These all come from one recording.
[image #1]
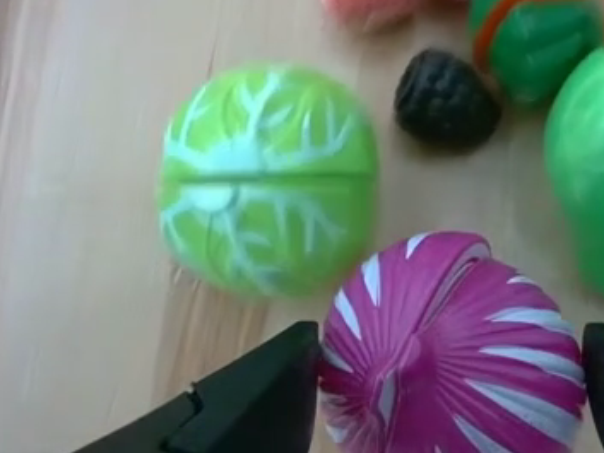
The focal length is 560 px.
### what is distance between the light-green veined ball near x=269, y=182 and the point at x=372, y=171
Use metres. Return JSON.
{"result_m": 0.024}

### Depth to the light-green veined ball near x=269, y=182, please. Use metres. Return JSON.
{"result_m": 0.112}

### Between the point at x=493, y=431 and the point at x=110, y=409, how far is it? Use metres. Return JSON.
{"result_m": 0.102}

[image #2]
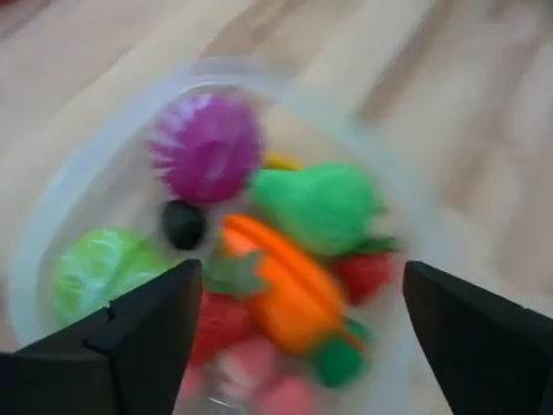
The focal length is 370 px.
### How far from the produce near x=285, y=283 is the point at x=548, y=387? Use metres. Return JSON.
{"result_m": 0.113}

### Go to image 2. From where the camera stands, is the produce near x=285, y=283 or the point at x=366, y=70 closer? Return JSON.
{"result": "produce near x=285, y=283"}

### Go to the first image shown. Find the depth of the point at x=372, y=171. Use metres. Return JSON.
{"result_m": 0.121}

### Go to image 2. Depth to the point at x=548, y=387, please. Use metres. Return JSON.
{"result_m": 0.058}

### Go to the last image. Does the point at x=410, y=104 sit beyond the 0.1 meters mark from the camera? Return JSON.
{"result": true}

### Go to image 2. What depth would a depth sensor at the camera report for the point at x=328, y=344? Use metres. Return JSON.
{"result_m": 0.177}

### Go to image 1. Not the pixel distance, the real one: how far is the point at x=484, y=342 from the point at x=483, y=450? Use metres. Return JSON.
{"result_m": 0.019}

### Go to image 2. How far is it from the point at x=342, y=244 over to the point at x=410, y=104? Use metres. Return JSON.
{"result_m": 0.156}

